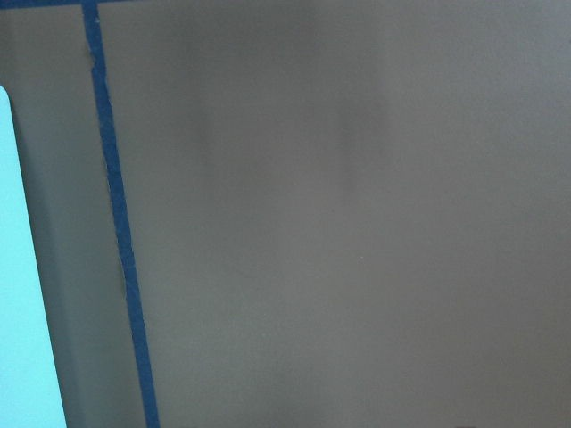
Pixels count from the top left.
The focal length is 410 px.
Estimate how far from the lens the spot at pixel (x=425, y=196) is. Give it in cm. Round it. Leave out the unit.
32

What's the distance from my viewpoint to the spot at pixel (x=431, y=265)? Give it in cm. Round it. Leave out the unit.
32

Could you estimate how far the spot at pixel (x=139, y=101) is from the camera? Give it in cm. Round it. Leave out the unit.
28

